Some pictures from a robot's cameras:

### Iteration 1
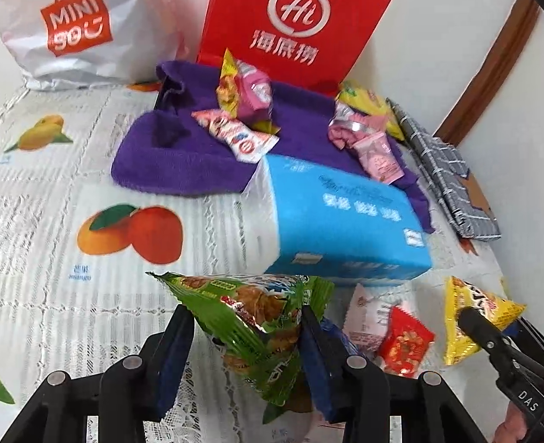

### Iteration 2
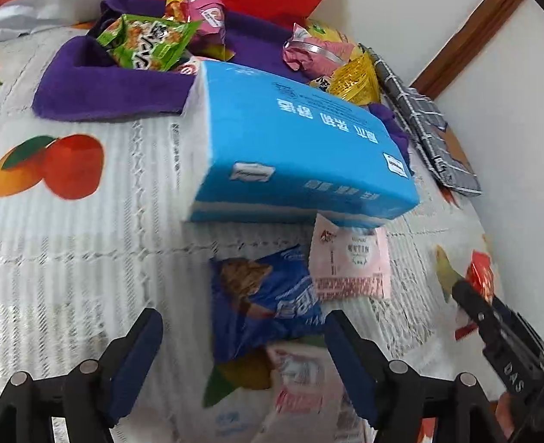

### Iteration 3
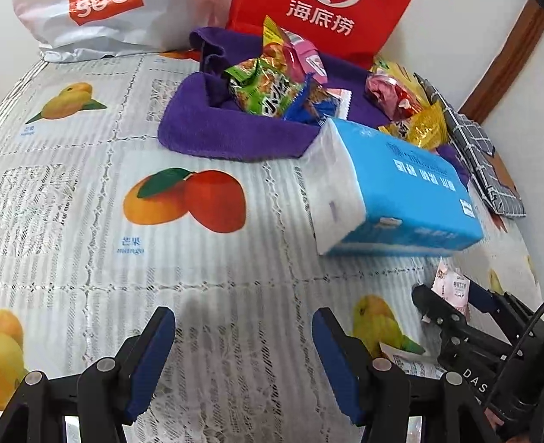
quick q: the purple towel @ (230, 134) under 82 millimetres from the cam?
no
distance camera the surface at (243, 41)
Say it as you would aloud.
two hundred eighty-six millimetres
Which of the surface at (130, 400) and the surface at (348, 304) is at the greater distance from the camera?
the surface at (348, 304)
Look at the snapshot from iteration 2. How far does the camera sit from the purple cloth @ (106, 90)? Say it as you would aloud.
one hundred twenty-eight millimetres
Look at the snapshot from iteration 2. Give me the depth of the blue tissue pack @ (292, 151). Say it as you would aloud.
one hundred twenty millimetres
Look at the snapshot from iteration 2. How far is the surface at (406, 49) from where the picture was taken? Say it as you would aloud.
four hundred ninety-nine millimetres
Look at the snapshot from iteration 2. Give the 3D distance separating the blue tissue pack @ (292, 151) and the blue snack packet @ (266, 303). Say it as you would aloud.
seventy-two millimetres
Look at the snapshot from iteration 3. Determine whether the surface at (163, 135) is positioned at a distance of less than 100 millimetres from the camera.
no
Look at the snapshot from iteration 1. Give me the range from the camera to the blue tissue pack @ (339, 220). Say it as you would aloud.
one hundred seventy-five millimetres
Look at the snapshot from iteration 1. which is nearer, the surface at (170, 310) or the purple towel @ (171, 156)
the surface at (170, 310)
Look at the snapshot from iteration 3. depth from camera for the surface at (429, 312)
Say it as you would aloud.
one hundred sixty-eight millimetres
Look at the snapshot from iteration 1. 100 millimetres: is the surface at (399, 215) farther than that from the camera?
yes
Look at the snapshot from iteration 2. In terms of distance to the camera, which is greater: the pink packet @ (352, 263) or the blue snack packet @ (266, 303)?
the pink packet
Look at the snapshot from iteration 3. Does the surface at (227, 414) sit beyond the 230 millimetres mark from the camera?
no
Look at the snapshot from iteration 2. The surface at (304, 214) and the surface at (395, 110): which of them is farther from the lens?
the surface at (395, 110)
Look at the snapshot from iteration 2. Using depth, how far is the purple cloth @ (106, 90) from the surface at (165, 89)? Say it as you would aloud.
thirty-nine millimetres
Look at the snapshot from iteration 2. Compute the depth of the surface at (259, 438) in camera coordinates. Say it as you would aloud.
eighty-four millimetres
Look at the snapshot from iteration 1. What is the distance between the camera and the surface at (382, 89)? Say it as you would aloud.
five hundred twenty-nine millimetres
